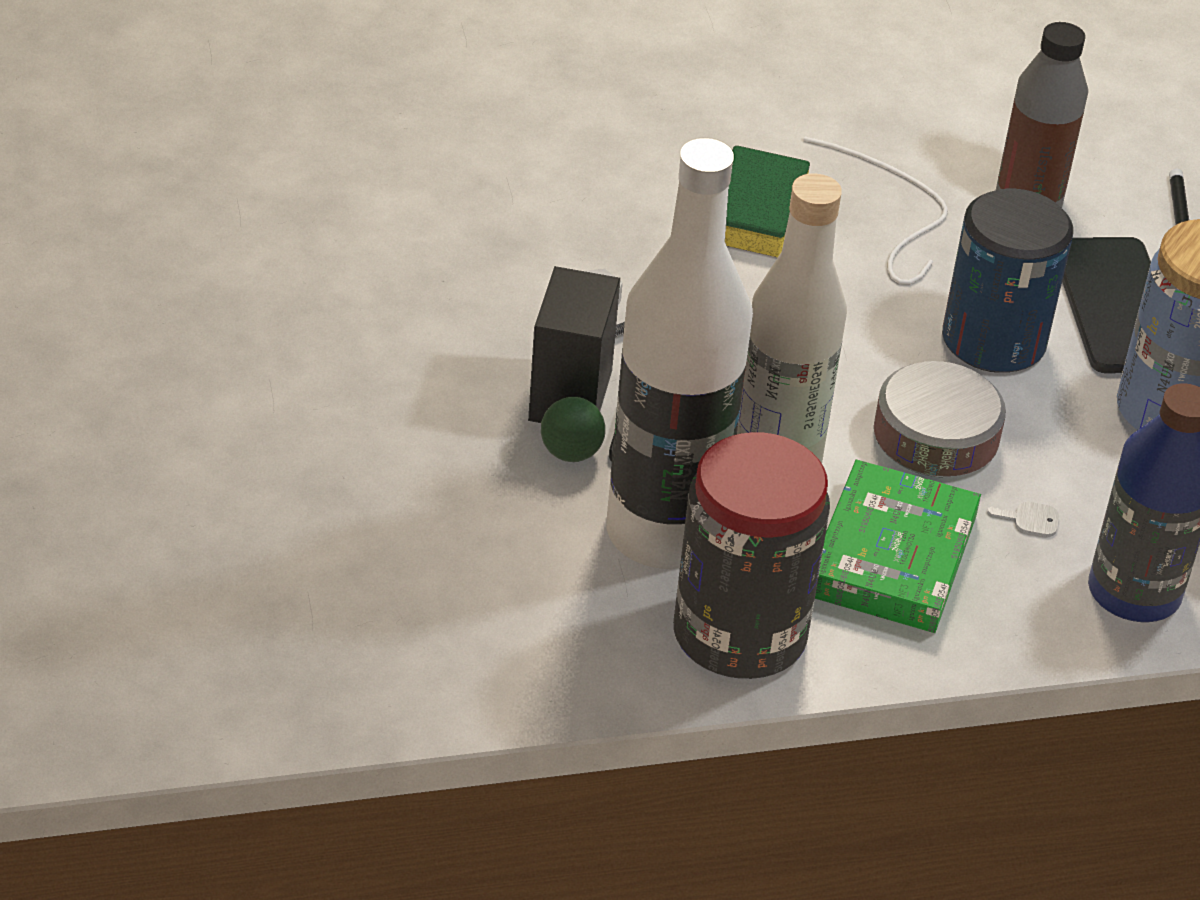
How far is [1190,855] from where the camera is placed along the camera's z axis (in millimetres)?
2489

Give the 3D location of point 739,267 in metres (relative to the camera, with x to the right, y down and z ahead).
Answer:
(0.100, -0.131, 1.986)

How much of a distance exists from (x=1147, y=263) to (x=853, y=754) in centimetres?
70.4

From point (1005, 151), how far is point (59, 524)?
745 millimetres

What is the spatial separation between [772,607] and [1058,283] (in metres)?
0.37

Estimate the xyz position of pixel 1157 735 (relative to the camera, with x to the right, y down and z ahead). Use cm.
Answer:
(52.1, 26.7, 259.1)

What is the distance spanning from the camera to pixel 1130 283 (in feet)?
6.52

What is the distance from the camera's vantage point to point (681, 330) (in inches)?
64.21

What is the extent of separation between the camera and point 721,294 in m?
1.63

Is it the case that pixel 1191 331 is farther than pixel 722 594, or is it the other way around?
pixel 1191 331

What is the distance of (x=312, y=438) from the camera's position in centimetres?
182.8

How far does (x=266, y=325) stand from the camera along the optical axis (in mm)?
1907

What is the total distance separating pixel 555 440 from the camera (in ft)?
5.91

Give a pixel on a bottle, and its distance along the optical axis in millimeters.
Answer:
(1046, 116), 1982 millimeters

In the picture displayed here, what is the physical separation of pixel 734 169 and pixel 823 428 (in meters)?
0.30

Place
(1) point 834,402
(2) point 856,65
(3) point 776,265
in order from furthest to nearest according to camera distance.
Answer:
(2) point 856,65, (1) point 834,402, (3) point 776,265

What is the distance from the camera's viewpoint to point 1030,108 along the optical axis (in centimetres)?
198.4

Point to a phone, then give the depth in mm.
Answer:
[1106,295], 1976 mm

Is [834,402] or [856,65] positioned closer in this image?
[834,402]
